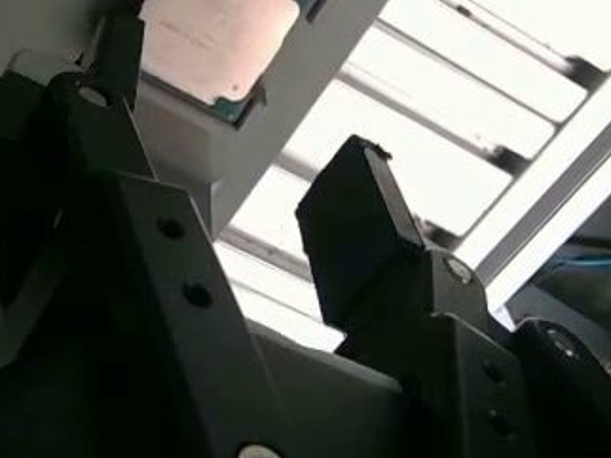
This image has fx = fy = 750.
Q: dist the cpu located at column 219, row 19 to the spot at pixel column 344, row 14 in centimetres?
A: Approx. 4.3 cm.
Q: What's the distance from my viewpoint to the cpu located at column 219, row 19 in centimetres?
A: Approx. 22.1 cm.
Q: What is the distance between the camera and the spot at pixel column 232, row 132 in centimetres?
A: Approx. 24.7 cm.
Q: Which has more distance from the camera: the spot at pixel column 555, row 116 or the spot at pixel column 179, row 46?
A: The spot at pixel column 555, row 116.
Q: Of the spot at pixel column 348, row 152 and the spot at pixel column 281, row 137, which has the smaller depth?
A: The spot at pixel column 348, row 152.
